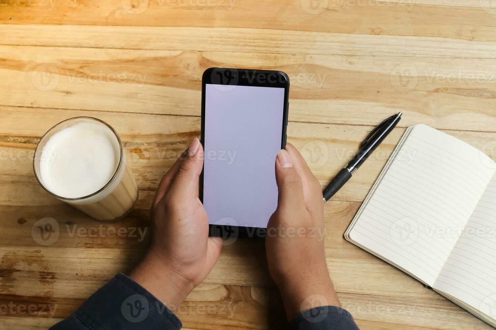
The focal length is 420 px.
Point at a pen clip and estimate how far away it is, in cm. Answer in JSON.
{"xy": [376, 129], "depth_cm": 42.5}
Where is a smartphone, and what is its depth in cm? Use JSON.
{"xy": [241, 148], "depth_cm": 39.1}
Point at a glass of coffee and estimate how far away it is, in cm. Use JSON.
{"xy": [86, 168], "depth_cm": 35.2}
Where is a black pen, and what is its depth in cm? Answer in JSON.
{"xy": [361, 155], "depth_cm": 41.5}
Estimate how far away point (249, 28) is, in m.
0.444
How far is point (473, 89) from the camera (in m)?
0.438
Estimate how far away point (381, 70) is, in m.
0.439
